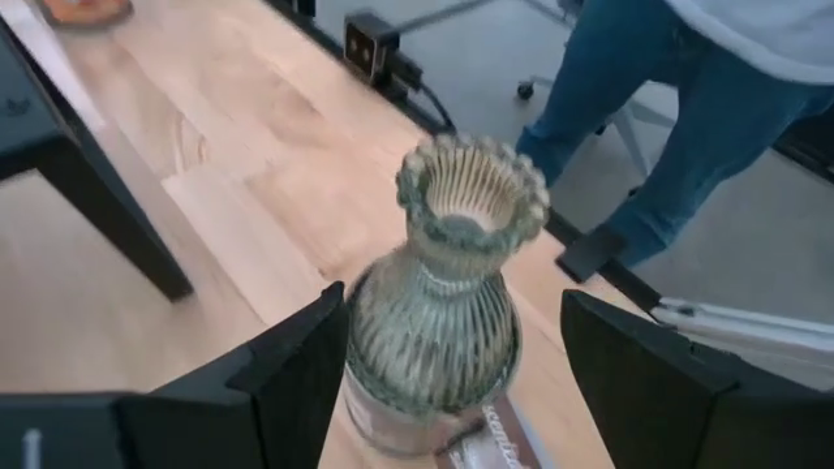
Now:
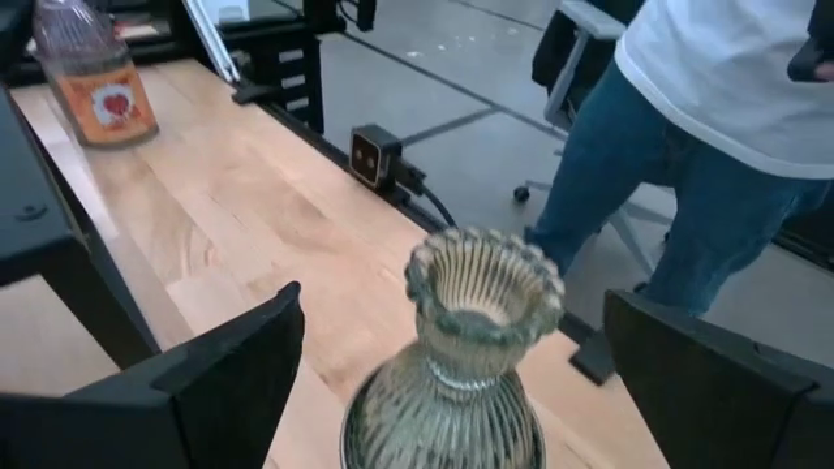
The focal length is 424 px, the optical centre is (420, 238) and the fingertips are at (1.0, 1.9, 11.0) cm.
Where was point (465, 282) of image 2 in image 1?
[455, 189]
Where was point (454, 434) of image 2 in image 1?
[439, 325]
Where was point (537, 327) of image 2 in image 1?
[520, 235]
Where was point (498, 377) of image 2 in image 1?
[482, 277]
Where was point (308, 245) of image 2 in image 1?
[301, 142]
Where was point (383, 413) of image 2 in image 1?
[376, 306]
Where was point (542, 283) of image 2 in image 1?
[529, 194]
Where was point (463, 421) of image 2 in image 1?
[448, 314]
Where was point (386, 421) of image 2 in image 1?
[379, 313]
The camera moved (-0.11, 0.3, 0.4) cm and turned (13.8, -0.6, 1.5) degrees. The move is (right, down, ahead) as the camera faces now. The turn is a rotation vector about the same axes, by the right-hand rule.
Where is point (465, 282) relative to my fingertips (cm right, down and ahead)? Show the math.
Same point in image 1: (455, 189)
Lens distortion: small
Corrected for the turn = (455, 189) rotated by (-13.8, 0.6, -1.5) degrees = (460, 291)
Shift in y = 291 − 282 = 9 px, too small to triangulate
Depth ≈ 11.6 cm
Right of the camera = (x − centre x) × depth / focal length = (465 − 420) × 11.6 / 424 = 1.2 cm
Down from the camera = (y − centre y) × depth / focal length = (282 − 238) × 11.6 / 424 = 1.2 cm
From the fingertips = (right, down, depth) − fingertips = (1.2, 1.2, 11.6) − (1.0, 1.9, 11.0) = (0.2, -0.7, 0.6) cm
Is that point where the fingertips would close? maybe
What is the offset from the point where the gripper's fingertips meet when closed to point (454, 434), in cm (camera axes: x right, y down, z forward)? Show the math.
Same point in image 1: (439, 325)
Lens distortion: small
Corrected for the turn = (439, 325) rotated by (-13.8, 0.6, -1.5) degrees = (449, 439)
Shift in x = 449 − 454 = -5 px, too small to triangulate
Depth ≈ 11.8 cm
Right of the camera = (x − centre x) × depth / focal length = (454 − 420) × 11.8 / 424 = 0.9 cm
Down from the camera = (y − centre y) × depth / focal length = (434 − 238) × 11.8 / 424 = 5.5 cm
From the fingertips = (right, down, depth) − fingertips = (0.9, 5.5, 11.8) − (1.0, 1.9, 11.0) = (-0.1, 3.6, 0.8) cm
Is that point where the fingertips would close? no
